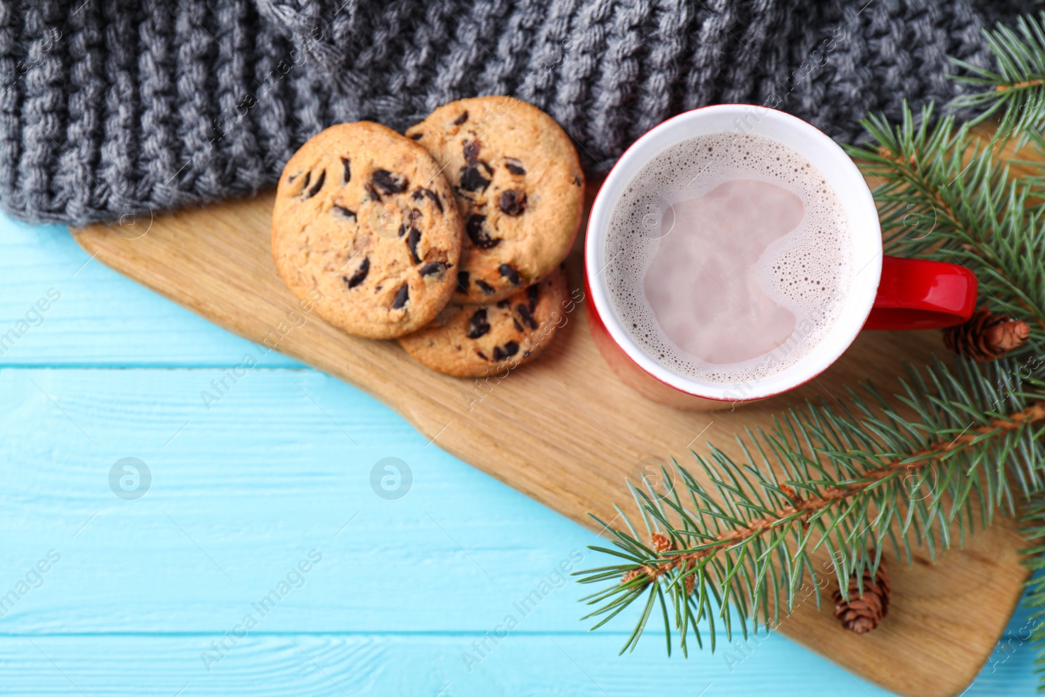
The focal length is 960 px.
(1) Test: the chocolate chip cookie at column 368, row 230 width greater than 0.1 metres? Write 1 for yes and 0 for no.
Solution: 0
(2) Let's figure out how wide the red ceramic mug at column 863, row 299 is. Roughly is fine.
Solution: 0.12 metres
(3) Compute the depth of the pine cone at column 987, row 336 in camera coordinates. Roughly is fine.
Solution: 0.30 metres
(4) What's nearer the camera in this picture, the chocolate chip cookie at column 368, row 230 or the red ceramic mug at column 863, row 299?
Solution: The red ceramic mug
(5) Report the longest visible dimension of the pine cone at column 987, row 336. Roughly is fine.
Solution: 0.03 metres
